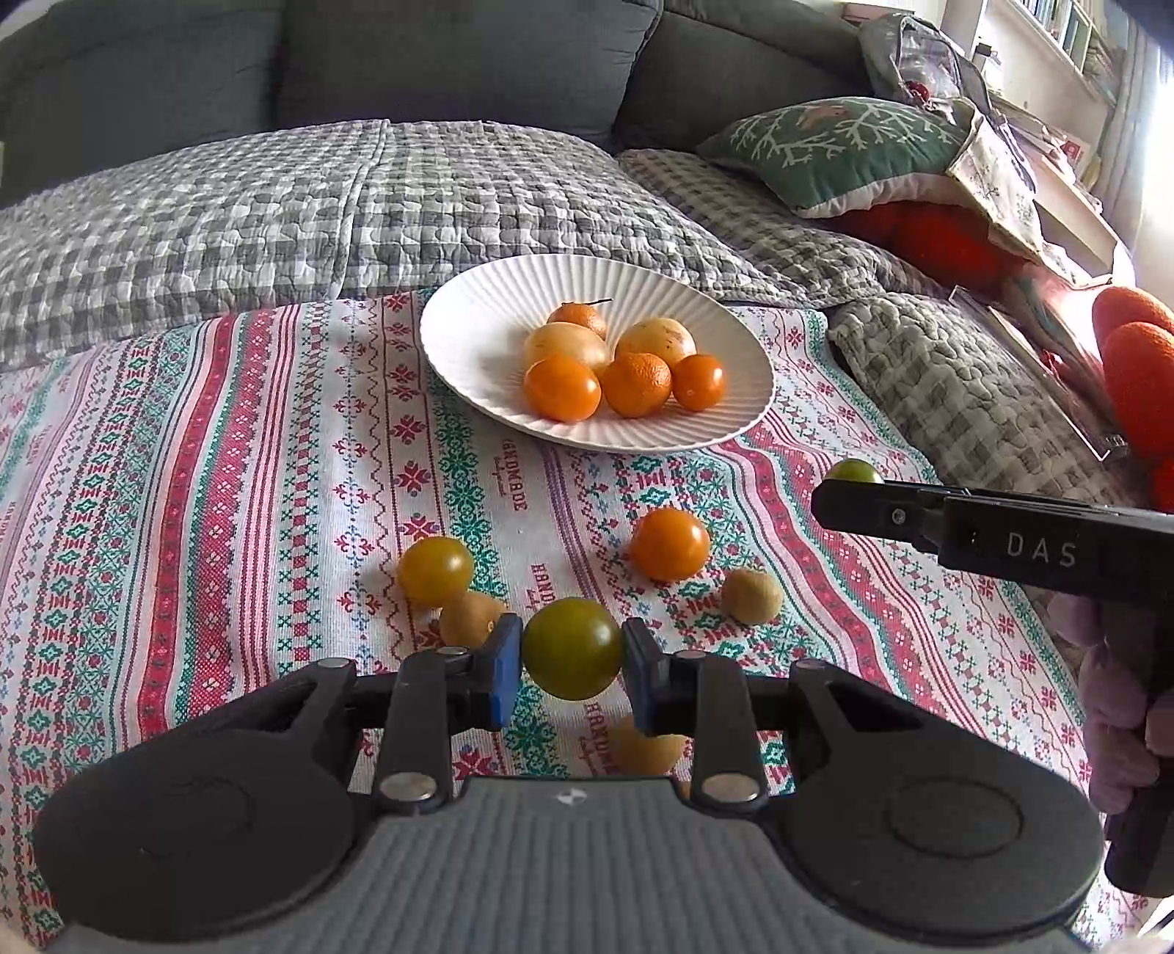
Which has the larger distance to the camera, the white ribbed plate or the green cushion @ (829, 157)?
=> I'd go with the green cushion.
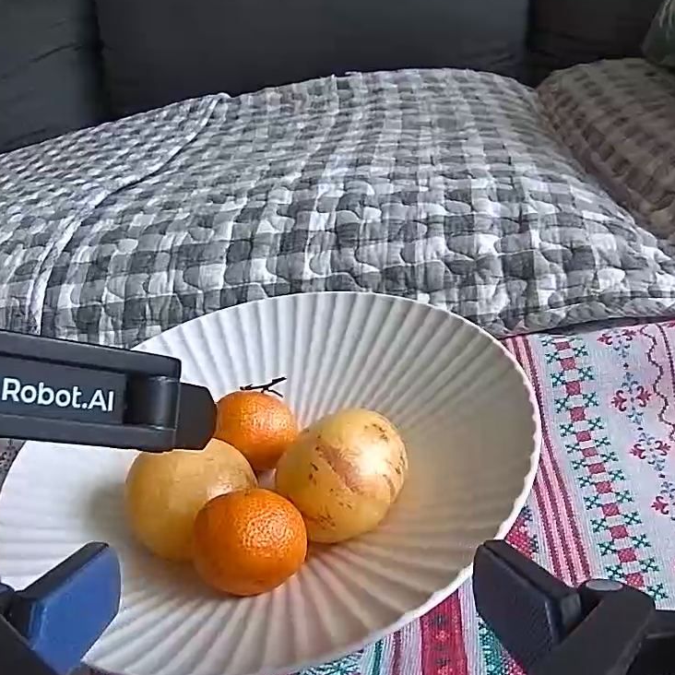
Which has the larger distance to the camera, the white ribbed plate or the grey checked quilt @ (596, 192)?
=> I'd go with the grey checked quilt.
